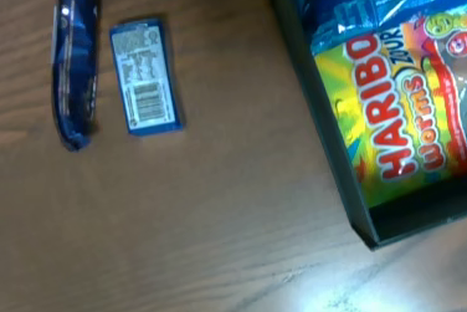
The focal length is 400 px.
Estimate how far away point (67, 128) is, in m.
0.289
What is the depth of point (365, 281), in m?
0.318
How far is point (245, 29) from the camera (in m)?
0.301
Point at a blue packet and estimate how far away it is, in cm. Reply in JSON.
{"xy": [139, 45], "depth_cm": 28.5}
